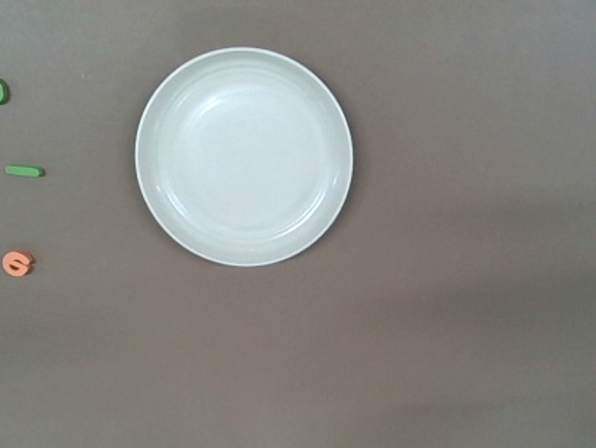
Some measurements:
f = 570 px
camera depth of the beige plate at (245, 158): 54.1 centimeters
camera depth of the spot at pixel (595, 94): 53.4 centimeters
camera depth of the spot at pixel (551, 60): 52.7 centimeters
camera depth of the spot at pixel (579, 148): 54.5 centimeters
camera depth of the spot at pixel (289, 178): 54.6 centimeters
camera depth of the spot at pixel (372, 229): 56.1 centimeters
